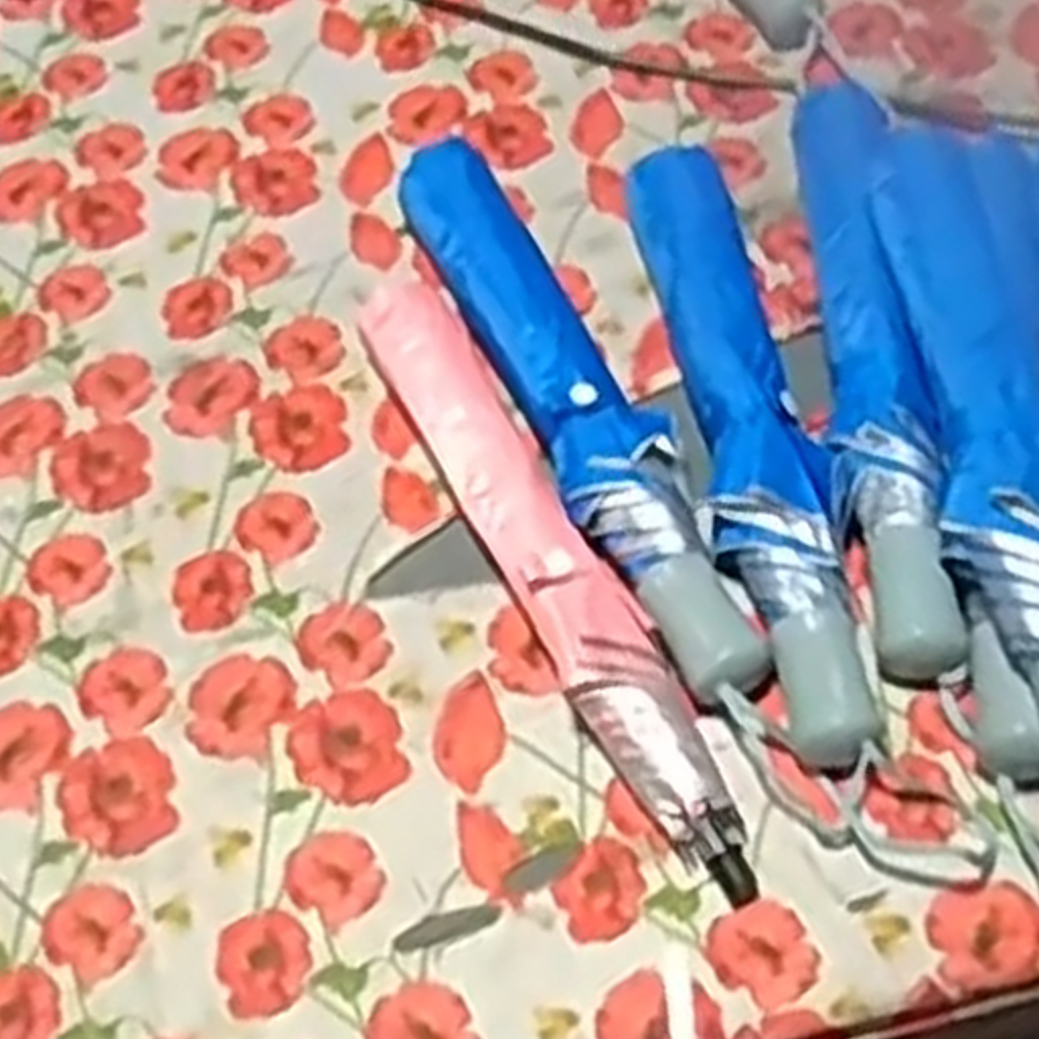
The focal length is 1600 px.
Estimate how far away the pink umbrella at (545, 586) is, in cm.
70.4
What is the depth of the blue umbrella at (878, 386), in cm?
76.7
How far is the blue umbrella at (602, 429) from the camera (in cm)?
76.0
